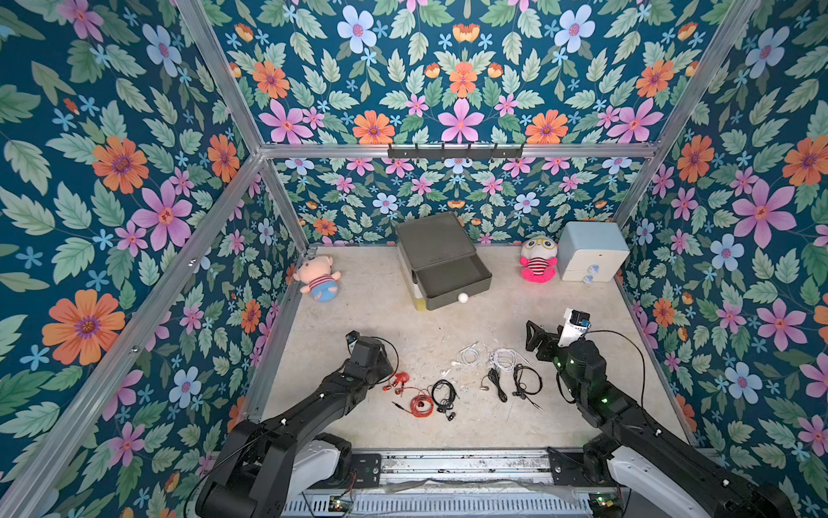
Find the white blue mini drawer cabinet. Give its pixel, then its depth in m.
(587, 252), 1.008 m
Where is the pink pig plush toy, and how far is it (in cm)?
(315, 271), 105.7 cm
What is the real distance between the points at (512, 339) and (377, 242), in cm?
63.7
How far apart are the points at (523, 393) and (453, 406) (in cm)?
19.9
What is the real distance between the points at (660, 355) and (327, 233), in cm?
121.2
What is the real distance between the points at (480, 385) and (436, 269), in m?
0.347
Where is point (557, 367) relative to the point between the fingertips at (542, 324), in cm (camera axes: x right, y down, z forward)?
-0.6, 7.5, -12.1
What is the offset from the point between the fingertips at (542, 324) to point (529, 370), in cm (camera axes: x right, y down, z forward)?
-1.0, 14.5, 8.3
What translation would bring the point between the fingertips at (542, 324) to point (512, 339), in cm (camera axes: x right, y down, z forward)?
-4.5, 7.1, 15.2
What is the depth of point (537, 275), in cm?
108.2
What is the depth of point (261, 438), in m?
0.457
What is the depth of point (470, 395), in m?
0.871
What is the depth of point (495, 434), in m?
0.809
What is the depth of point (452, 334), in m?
0.987
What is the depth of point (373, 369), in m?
0.769
